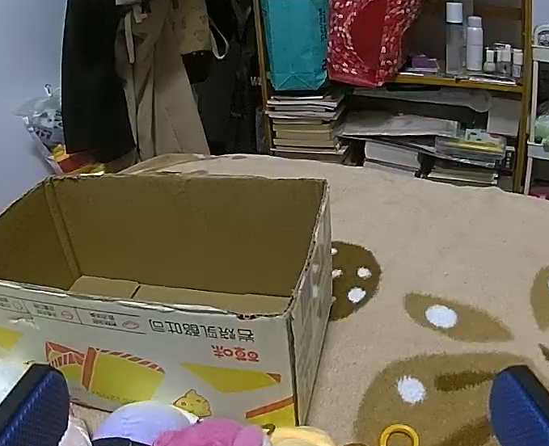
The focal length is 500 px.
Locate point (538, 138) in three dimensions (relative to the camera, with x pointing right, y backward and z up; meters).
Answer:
(0.609, -1.033, 0.196)

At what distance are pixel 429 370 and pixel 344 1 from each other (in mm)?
945

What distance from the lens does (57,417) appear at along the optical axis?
9.5cm

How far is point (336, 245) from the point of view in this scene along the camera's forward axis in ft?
1.579

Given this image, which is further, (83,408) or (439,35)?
(439,35)

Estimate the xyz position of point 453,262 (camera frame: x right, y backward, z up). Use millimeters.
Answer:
(166, -442, -37)

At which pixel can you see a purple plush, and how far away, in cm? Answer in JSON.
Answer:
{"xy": [137, 444], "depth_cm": 24.3}

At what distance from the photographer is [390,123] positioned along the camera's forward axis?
1.245m

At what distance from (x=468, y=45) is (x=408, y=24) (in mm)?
187

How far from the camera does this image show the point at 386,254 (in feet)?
1.527

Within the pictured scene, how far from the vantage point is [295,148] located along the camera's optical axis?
1.318 metres

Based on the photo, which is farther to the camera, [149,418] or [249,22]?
[249,22]

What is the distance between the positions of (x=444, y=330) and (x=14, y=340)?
0.312 meters

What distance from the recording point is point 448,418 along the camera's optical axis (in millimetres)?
288

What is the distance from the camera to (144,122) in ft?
4.279

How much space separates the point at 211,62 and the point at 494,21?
78.1cm

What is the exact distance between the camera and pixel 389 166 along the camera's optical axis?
126.9cm

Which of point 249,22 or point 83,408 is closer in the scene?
point 83,408
